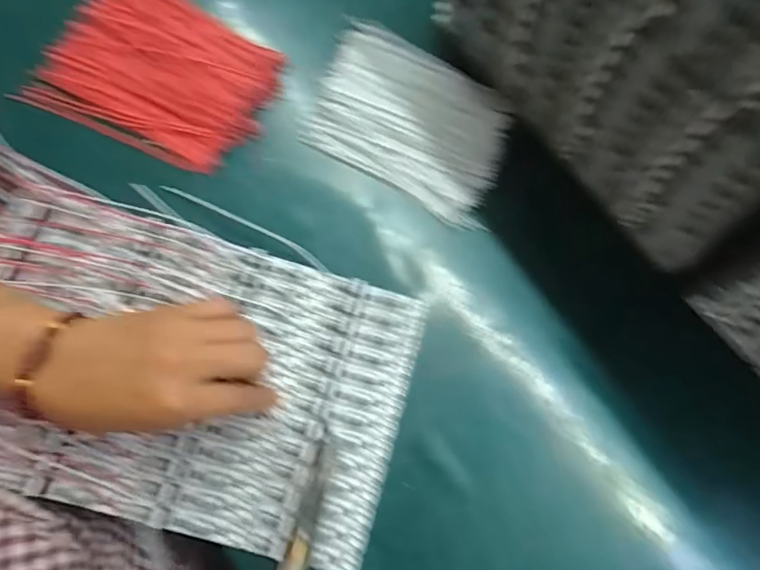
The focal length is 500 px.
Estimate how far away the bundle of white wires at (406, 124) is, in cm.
41.5
